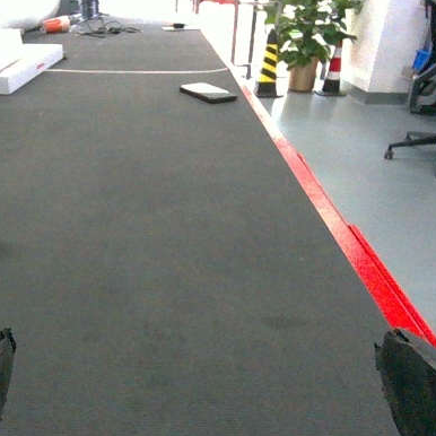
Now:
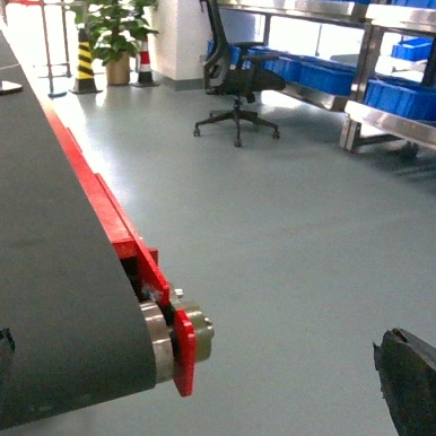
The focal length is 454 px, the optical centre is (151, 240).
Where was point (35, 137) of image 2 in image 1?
[261, 161]
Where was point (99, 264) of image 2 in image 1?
hidden
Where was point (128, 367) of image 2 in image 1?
out of view
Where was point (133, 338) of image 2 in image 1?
out of view
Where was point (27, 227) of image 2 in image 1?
[279, 294]
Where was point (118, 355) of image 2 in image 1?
out of view
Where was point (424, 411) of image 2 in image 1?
on the gripper
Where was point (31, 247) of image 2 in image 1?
[289, 329]
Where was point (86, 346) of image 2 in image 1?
out of view
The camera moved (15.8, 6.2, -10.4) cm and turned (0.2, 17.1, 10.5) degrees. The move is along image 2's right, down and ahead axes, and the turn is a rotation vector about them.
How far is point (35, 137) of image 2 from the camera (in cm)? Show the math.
Match in image 1: (261, 161)
Lens distortion: small
Without the rotation = (261, 161) rotated by (-0.2, -17.1, -10.5) degrees = (108, 158)
Parallax in x = 108 - 35 = 73 px
Pixels from centre = 108 - 151 = -43 px
Depth = (focal length · move right - pixels from centre · move ahead) / parallax = (454 · 15.8 - (-43) · (-10.4)) / 73 = (7173.2 - 447.2) / 73 = 6726 / 73 = 92.1 cm
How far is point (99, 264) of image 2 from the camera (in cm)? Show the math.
Match in image 1: hidden, so can't triangulate
Depth ≈ 51.4 cm
